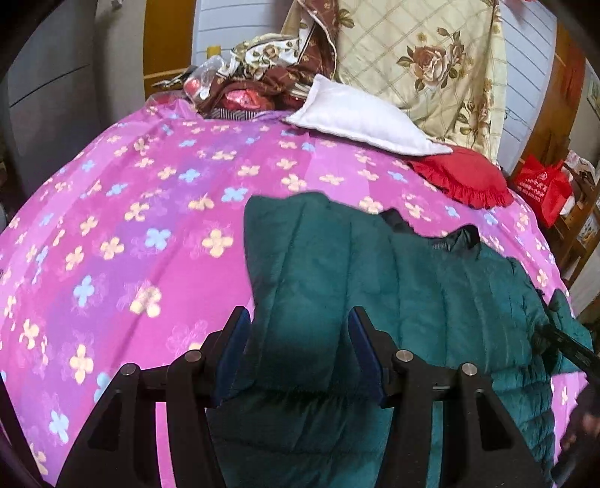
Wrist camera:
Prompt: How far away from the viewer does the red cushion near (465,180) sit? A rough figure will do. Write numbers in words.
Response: seventeen inches

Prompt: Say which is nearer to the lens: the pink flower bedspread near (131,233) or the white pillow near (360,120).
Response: the pink flower bedspread

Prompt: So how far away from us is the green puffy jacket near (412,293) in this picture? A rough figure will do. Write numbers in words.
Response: seven inches

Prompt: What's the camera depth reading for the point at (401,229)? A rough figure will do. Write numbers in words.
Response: eleven inches

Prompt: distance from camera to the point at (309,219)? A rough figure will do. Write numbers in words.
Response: eight inches

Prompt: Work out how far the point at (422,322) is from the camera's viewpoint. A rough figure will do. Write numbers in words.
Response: six inches

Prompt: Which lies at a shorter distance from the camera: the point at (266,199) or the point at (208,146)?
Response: the point at (266,199)

